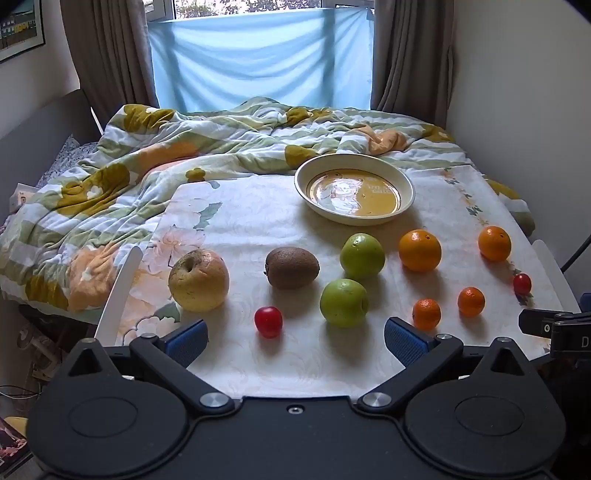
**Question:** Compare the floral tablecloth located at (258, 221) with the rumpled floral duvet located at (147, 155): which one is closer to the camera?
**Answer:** the floral tablecloth

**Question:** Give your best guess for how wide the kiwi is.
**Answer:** 6.2 cm

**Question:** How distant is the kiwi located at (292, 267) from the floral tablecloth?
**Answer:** 13.4 cm

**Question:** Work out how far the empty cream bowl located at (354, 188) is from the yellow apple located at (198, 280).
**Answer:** 30.6 cm

